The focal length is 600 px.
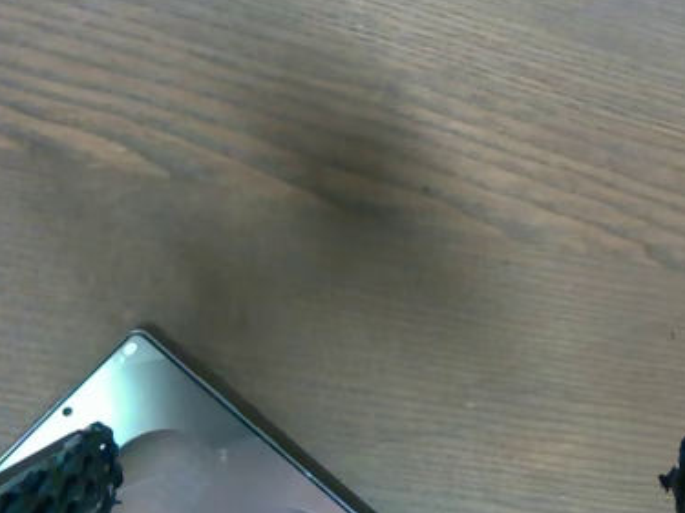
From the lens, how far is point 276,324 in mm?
259

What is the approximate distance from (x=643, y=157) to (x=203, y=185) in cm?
23.7

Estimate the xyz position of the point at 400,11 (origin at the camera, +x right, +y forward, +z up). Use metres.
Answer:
(0.032, 0.322, 0.133)

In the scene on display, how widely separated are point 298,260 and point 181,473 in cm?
9.8

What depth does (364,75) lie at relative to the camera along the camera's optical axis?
306 mm

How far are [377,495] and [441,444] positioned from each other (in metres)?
0.034

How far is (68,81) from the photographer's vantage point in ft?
0.916

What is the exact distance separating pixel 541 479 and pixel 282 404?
4.68 inches

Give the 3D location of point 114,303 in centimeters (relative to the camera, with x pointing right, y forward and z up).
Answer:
(-9.1, 25.2, -1.9)

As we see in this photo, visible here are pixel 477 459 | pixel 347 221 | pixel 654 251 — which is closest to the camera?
pixel 477 459

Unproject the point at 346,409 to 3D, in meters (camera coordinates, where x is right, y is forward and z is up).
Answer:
(0.002, 0.252, -0.065)

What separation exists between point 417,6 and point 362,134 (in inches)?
3.52

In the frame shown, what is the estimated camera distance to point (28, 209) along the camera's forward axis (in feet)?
0.848

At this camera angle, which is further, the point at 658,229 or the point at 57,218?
the point at 658,229

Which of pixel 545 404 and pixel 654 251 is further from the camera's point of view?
pixel 654 251

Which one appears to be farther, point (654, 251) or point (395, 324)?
point (654, 251)

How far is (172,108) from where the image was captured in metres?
0.283

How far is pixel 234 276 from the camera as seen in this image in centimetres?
26.3

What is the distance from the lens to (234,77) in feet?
0.961

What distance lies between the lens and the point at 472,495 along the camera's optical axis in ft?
0.813

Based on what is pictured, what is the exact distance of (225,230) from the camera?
26.8 cm

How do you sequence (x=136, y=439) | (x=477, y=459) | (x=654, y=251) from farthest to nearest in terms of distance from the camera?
(x=654, y=251) → (x=477, y=459) → (x=136, y=439)

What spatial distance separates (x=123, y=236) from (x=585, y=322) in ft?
0.708
